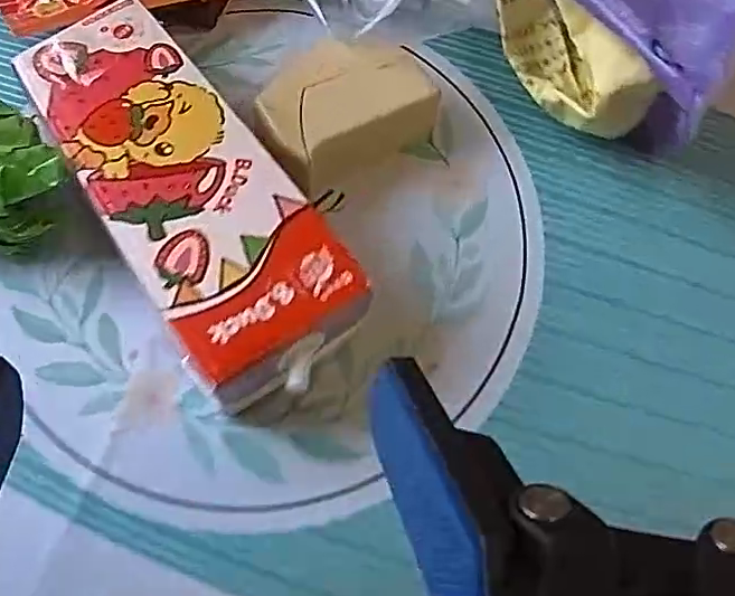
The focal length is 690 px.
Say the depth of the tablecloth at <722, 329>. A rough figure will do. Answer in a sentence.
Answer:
Relative to the camera, the tablecloth at <722, 329> sits at a depth of 22 cm.
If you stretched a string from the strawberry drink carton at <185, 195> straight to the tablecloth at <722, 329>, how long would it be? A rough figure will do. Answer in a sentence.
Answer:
As the crow flies, the strawberry drink carton at <185, 195> to the tablecloth at <722, 329> is 19 cm.
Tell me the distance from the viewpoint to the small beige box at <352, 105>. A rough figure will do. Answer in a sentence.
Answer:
The distance from the camera to the small beige box at <352, 105> is 21 cm.
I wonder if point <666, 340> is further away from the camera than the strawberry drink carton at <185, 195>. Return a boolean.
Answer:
true
